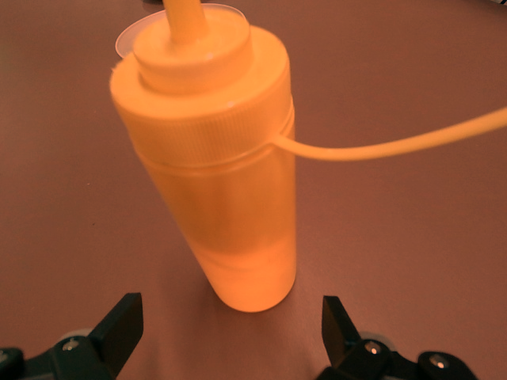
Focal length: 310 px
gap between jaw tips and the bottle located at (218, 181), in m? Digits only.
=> 0.087
